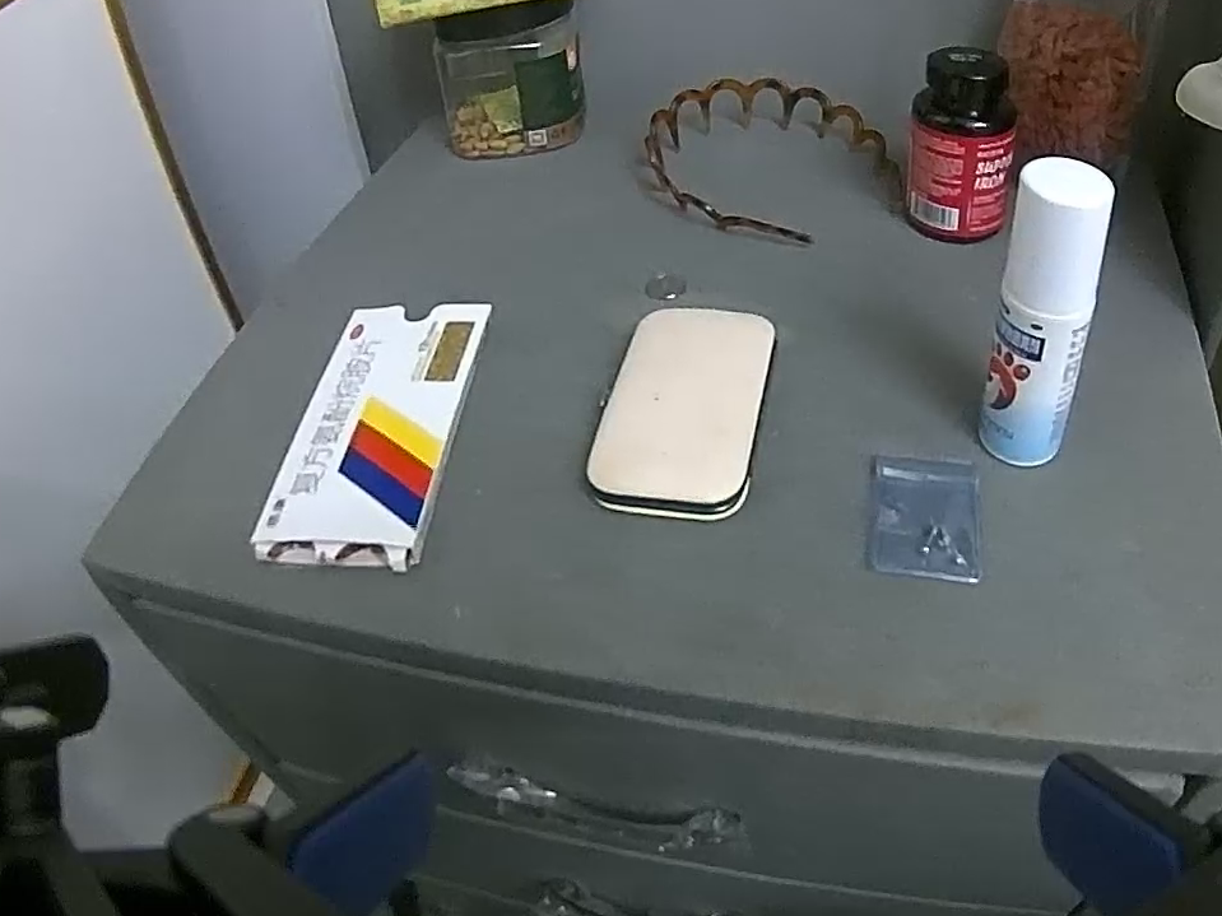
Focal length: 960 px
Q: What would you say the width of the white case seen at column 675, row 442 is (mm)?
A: 64 millimeters.
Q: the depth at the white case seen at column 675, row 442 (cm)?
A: 38.3 centimeters.
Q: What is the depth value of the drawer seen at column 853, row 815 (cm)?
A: 37.7 centimeters.
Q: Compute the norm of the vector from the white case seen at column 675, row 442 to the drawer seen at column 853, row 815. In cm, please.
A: 16.7 centimeters.
